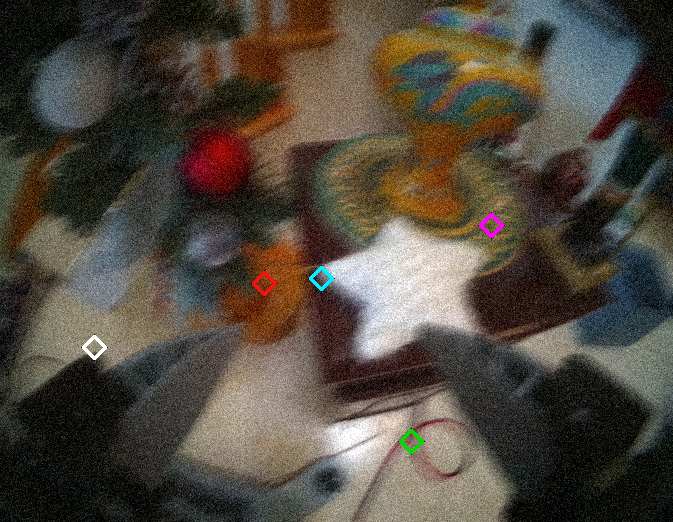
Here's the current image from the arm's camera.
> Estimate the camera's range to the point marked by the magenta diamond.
Close to 26.8 cm.
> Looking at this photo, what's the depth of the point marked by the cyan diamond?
That's 22.0 cm.
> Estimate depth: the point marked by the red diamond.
Roughly 81.1 cm from the viewpoint.
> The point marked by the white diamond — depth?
The camera is 81.9 cm from the point marked by the white diamond.
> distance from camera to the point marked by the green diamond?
Around 69.8 cm.
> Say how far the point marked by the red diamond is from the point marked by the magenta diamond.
67.9 cm or so.
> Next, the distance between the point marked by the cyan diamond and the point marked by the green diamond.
They're about 75.5 cm apart.
